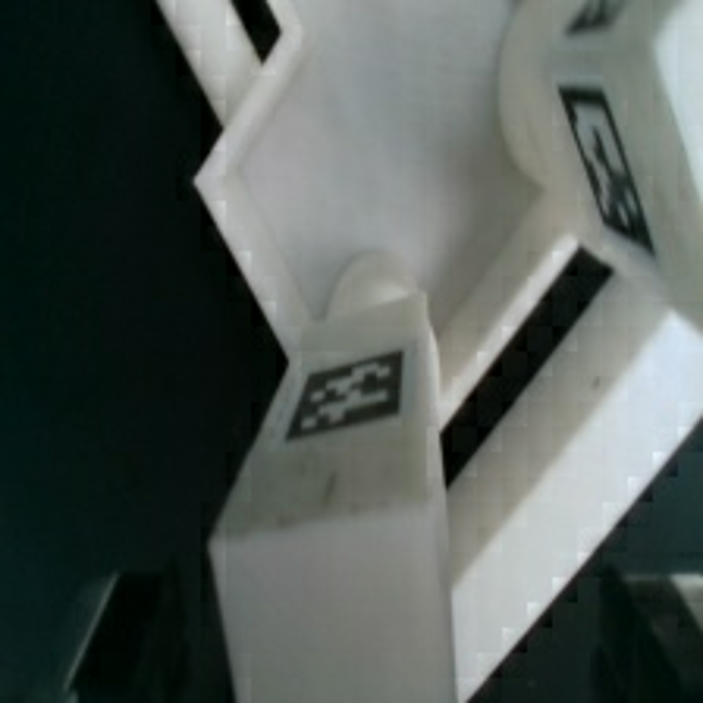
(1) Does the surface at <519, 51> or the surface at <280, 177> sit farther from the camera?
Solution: The surface at <280, 177>.
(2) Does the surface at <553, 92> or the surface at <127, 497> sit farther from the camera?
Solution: The surface at <127, 497>.
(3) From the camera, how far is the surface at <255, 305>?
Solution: 16.0 centimeters.
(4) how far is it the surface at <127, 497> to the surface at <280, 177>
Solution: 8.2 centimeters.
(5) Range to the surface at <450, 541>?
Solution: 15.8 centimeters.
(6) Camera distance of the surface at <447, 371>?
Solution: 14.4 centimeters.
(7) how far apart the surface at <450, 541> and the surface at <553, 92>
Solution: 8.5 centimeters.
